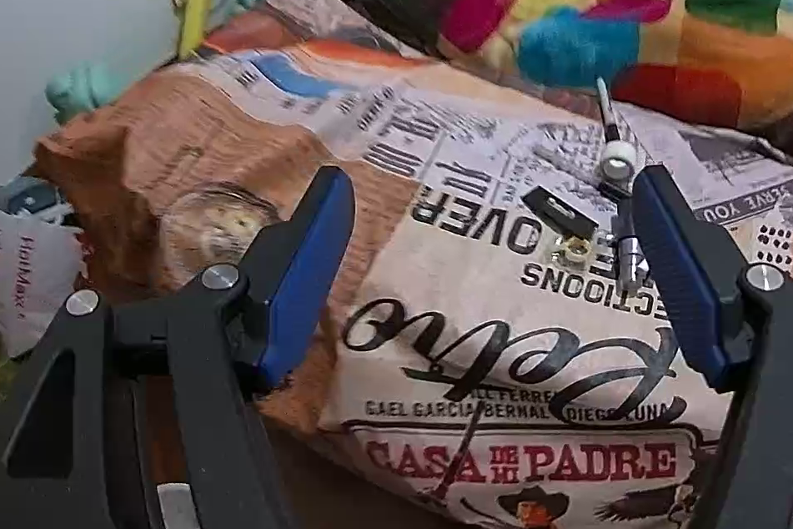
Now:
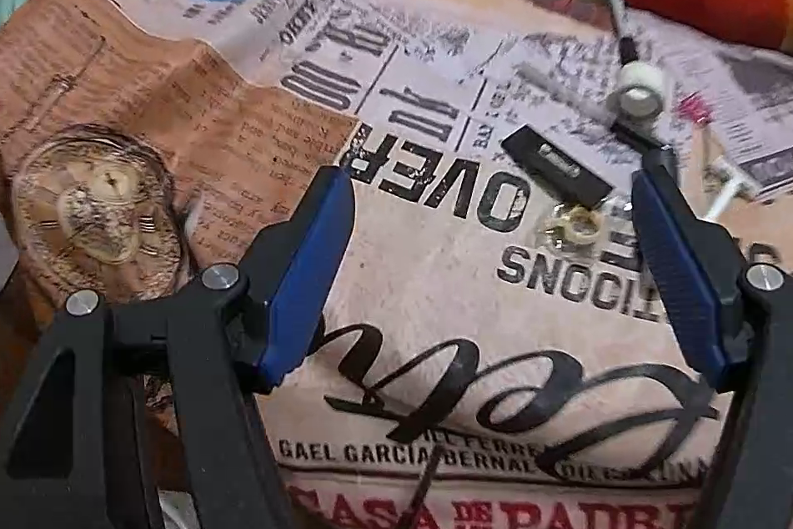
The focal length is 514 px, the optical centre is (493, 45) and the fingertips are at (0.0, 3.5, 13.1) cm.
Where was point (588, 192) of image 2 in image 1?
[581, 228]
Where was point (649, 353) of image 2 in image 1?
[625, 331]
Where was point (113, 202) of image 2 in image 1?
[245, 237]
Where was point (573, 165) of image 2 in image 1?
[570, 211]
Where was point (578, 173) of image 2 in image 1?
[574, 216]
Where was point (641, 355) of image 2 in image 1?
[619, 332]
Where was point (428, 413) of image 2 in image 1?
[474, 375]
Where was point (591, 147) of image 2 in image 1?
[584, 200]
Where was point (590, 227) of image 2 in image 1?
[582, 250]
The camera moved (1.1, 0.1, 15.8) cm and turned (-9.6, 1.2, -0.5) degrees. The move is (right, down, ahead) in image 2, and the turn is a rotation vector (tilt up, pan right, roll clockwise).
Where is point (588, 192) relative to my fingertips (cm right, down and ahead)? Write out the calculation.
Same point in image 1: (581, 228)
Lens distortion: too large to triangulate
Depth by eye: about 29.8 cm
Right of the camera: about 5.7 cm
Down from the camera: about 8.9 cm
From the fingertips = (right, down, depth) - fingertips = (5.7, 8.9, 29.8) - (0.0, 3.5, 13.1) = (5.7, 5.4, 16.7) cm
Is that point where the fingertips would close? no
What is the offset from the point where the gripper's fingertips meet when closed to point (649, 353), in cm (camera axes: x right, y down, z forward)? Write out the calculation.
Same point in image 1: (625, 331)
Lens distortion: large, but it mostly cancels out here
With the camera's turn undone = (625, 331) rotated by (9.6, -1.2, 0.5) degrees = (602, 227)
Parallax in y = 227 - 353 = -126 px
Pixels from centre = 227 - 45 = 182 px
Depth = (focal length * move down - pixels from centre * move ahead) / parallax = (514 * 0.1 - 182 * 15.8) / (-126) = (51.4 - 2875.6) / (-126) = -2824.2 / (-126) = 22.4 cm
Right of the camera: about 8.2 cm
Down from the camera: about 16.1 cm
From the fingertips = (right, down, depth) - fingertips = (8.2, 16.1, 22.4) - (0.0, 3.5, 13.1) = (8.2, 12.6, 9.3) cm
Is that point where the fingertips would close? no
